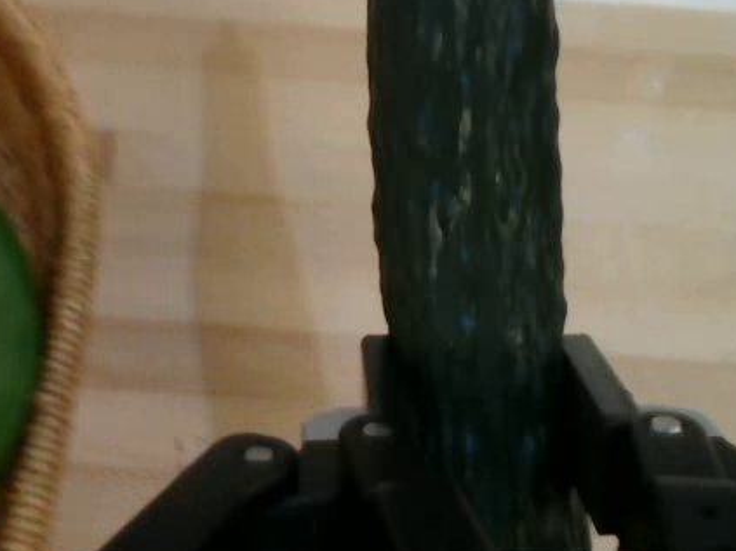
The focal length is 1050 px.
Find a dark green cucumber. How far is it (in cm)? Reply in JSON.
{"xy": [461, 13], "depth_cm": 15.3}
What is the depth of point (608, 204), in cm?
37.6
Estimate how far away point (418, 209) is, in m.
0.16
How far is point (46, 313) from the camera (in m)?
0.27
